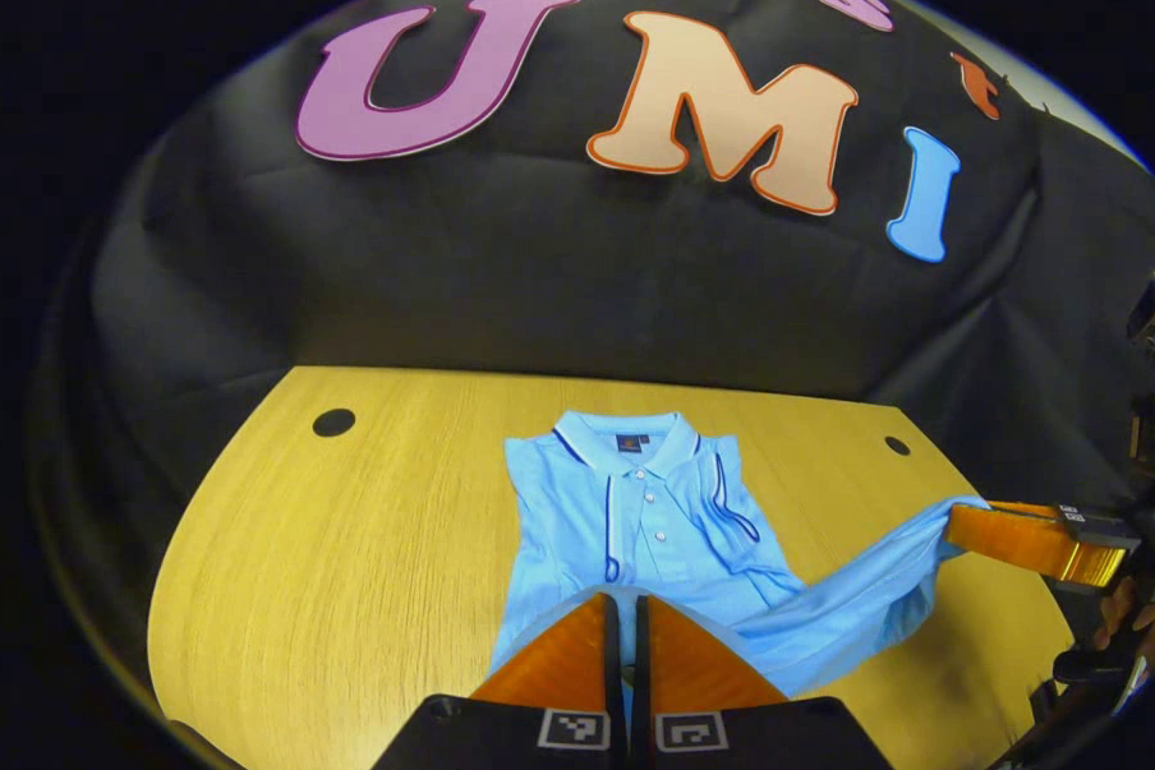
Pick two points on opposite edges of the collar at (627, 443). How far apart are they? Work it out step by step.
Real span ≈ 15.1 cm
Edges: (563, 442), (699, 445)
Span in pixels = √((699 − 563)² + (445 − 442)²) = 136 px
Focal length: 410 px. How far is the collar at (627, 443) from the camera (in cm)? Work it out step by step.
Distance = focal length × real span / span in pixels = 410 × 15.1 / 136 = 45.5 cm
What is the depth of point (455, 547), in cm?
30.0
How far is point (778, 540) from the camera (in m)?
0.37
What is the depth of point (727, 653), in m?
0.10
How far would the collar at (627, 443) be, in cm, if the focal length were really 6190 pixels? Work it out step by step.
Distance = focal length × real span / span in pixels = 6190 × 15.1 / 136 = 687.3 cm
